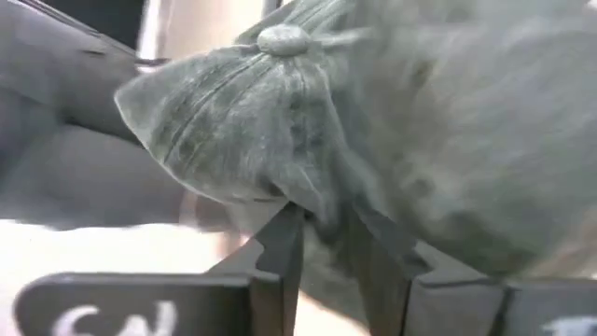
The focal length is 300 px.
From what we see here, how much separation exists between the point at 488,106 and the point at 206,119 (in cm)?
9.4

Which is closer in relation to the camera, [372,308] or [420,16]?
[372,308]

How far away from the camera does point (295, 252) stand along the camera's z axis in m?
0.076

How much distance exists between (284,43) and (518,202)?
0.094 metres

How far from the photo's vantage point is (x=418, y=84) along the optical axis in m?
0.104

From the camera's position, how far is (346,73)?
11.1cm

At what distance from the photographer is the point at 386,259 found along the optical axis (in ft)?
0.232

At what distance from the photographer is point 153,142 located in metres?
0.112

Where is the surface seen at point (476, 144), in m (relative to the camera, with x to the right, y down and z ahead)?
(0.058, -0.007, 0.098)

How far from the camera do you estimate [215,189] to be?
11.4cm

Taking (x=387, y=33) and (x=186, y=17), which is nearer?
(x=387, y=33)

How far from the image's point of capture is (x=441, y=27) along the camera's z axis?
0.330 feet

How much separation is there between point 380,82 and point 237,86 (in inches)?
2.04

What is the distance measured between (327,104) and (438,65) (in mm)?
39

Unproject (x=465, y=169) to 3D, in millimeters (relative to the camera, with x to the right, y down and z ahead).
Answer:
(55, 1, 99)

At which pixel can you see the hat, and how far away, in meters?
(324,217), 0.101 meters

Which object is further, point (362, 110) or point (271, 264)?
point (362, 110)

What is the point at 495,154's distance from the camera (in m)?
0.096
